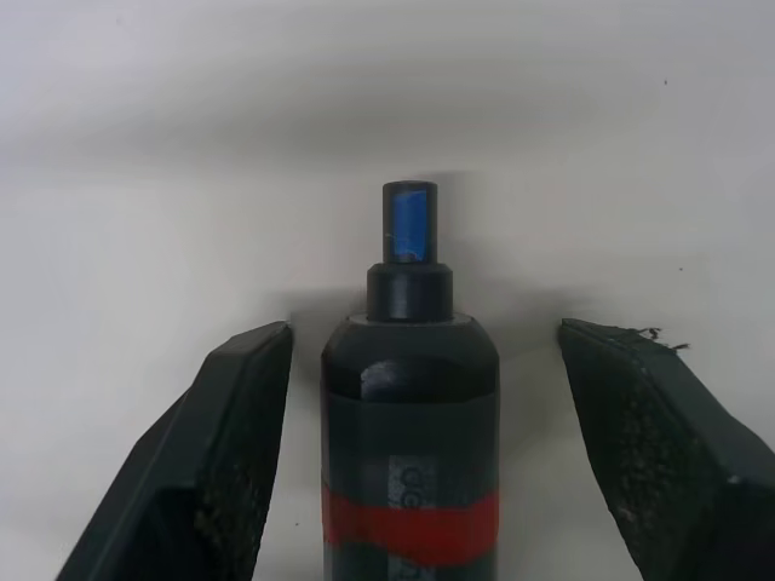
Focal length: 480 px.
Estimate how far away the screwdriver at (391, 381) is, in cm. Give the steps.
True size ≈ 3.2 cm
Edges: (321, 381), (499, 381)
Size in pixels = 499 - 321 = 178 px
Depth = focal length · true size / size in pixels = 480 · 3.2 / 178 = 8.6 cm
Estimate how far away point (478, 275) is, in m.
0.10
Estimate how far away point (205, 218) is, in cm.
10.6
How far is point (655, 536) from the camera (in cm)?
6.7
